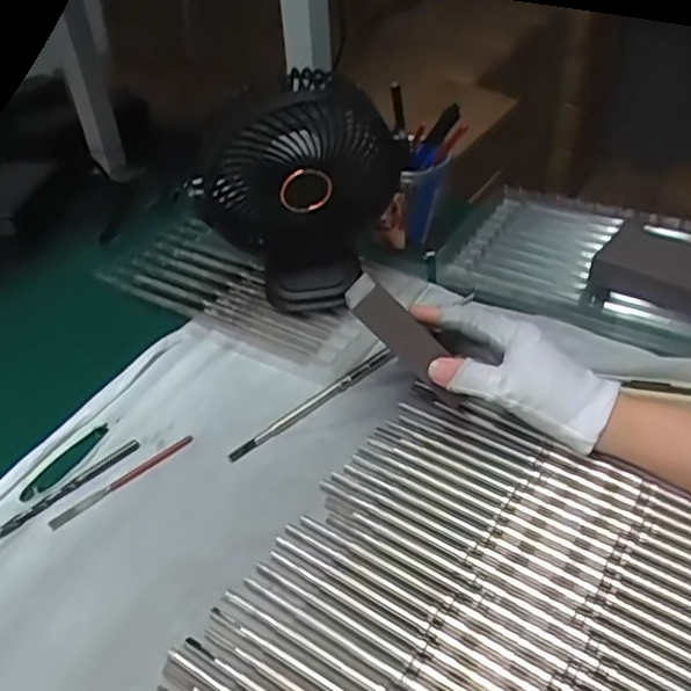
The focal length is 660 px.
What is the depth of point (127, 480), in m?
0.459
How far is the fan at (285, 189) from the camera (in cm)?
54.9
